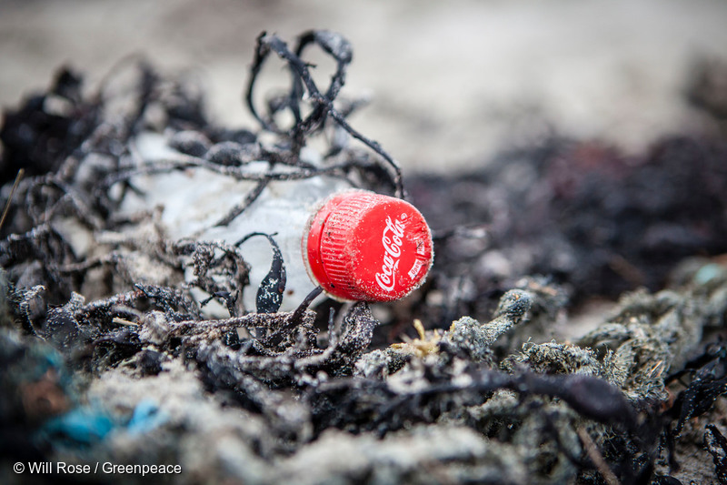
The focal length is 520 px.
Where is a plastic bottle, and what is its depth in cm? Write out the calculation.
Position in the image: (299, 229)
Opposite edges: (133, 183), (430, 265)
Size in pixels = sqrt((430 - 133)^2 + (265 - 183)^2) = 308 px
True size: about 8.1 cm
Depth = focal length * true size / size in pixels = 520 * 8.1 / 308 = 13.7 cm
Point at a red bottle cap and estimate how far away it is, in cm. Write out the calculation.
Position in the image: (367, 247)
Opposite edges: (303, 240), (432, 254)
Size in pixels = sqrt((432 - 303)^2 + (254 - 240)^2) = 130 px
True size: about 3.2 cm
Depth = focal length * true size / size in pixels = 520 * 3.2 / 130 = 12.8 cm
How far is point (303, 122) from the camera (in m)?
0.153
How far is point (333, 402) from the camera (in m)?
0.113
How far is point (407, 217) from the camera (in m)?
0.131
